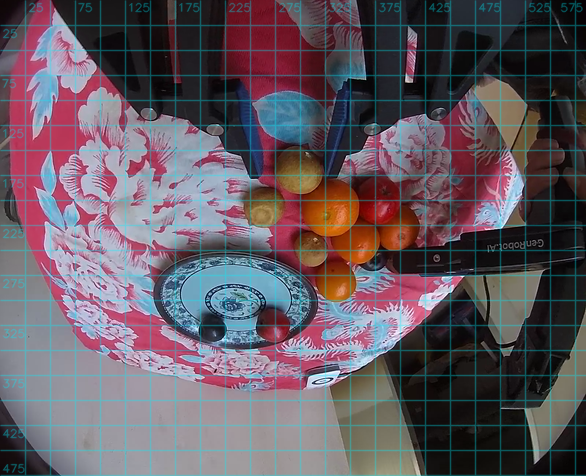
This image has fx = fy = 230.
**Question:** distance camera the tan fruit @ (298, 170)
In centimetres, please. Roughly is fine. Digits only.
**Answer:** 11

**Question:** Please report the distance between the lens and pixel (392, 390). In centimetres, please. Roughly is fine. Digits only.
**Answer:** 108

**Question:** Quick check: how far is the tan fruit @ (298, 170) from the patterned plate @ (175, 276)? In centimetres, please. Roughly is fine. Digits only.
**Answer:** 13

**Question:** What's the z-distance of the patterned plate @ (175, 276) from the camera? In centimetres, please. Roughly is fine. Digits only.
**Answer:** 16

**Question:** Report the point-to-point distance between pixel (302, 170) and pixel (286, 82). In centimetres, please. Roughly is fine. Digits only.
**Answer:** 5

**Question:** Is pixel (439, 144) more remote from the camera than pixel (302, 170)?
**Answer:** yes

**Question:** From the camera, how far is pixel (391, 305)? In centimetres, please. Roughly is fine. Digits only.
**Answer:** 25

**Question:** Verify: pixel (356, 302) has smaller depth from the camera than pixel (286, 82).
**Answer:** no

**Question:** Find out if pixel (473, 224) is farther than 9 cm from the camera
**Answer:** yes

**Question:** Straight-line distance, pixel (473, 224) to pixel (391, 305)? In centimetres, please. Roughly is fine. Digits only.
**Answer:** 14

